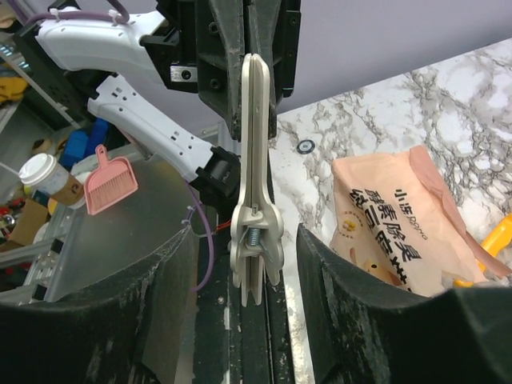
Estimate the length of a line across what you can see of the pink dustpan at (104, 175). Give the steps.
Real span ≈ 13.8 cm
Opposite edges: (84, 187), (129, 162)
Span in the image = √((129 - 84)² + (187 - 162)²) = 51 px
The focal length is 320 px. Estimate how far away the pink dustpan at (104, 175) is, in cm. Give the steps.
Depth = focal length × real span / span in the image = 320 × 13.8 / 51 = 86.6 cm
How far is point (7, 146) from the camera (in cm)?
247.5
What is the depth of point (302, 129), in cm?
71.2
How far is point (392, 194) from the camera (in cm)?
37.0
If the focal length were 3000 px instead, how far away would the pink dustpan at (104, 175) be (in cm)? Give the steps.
Depth = focal length × real span / span in the image = 3000 × 13.8 / 51 = 811.8 cm
